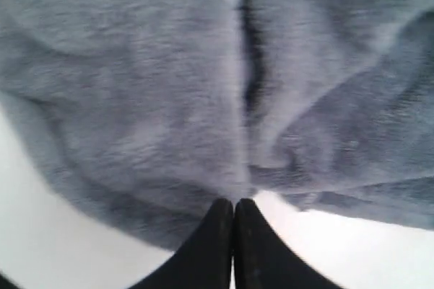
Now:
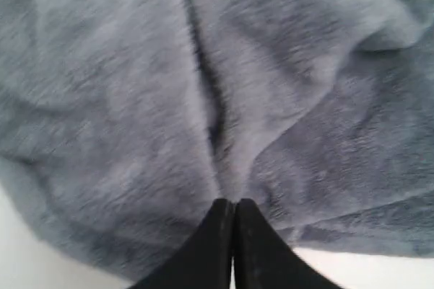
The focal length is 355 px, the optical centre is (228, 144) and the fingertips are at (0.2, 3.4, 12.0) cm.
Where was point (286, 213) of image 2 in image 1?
[306, 180]
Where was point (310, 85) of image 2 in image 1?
[364, 53]
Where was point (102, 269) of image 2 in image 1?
[119, 230]
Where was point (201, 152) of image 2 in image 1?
[234, 122]
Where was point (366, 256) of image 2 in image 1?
[381, 223]
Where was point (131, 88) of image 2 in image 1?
[162, 43]
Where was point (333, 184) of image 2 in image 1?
[362, 156]
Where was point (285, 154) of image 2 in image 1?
[317, 120]
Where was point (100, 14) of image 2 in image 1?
out of view
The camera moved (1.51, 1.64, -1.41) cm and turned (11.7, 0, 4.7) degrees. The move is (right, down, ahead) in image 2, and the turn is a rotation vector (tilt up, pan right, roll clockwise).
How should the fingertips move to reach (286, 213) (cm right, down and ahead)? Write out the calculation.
Same point in image 1: (306, 180)
Lens distortion: small
Without the rotation = (306, 180) rotated by (-11.7, 0, -4.7) degrees = (315, 249)
Disparity in y = 249 − 213 = 36 px
Pixels from centre = 249 − 144 = 105 px
Depth = (focal length × move down − pixels from centre × move ahead) / disparity = (355 × 1.64 − 105 × (-1.41)) / 36 = (582.2 − (-148.05)) / 36 = 730.25 / 36 = 20.3 cm
Right of the camera = (x − centre x) × depth / focal length = (286 − 228) × 20.3 / 355 = 3.3 cm
Down from the camera = (y − centre y) × depth / focal length = (213 − 144) × 20.3 / 355 = 3.9 cm
Offset = (right, down, depth) − fingertips = (3.3, 3.9, 20.3) − (0.2, 3.4, 12.0) = (3.1, 0.5, 8.3) cm
Between the fingers? no
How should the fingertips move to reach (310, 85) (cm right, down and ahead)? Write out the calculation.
Same point in image 1: (364, 53)
Lens distortion: small
Without the rotation = (364, 53) rotated by (-11.7, 0, -4.7) degrees = (355, 117)
Disparity in x = 355 − 310 = 45 px
Pixels from centre = 355 − 228 = 127 px
Depth = (focal length × move right − pixels from centre × move ahead) / disparity = (355 × 1.51 − 127 × (-1.41)) / 45 = (536.05 − (-179.07)) / 45 = 715.12 / 45 = 15.9 cm
Right of the camera = (x − centre x) × depth / focal length = (310 − 228) × 15.9 / 355 = 3.7 cm
Down from the camera = (y − centre y) × depth / focal length = (85 − 144) × 15.9 / 355 = -2.6 cm
Offset = (right, down, depth) − fingertips = (3.7, -2.6, 15.9) − (0.2, 3.4, 12.0) = (3.5, -6.0, 3.9) cm
Between the fingers? no
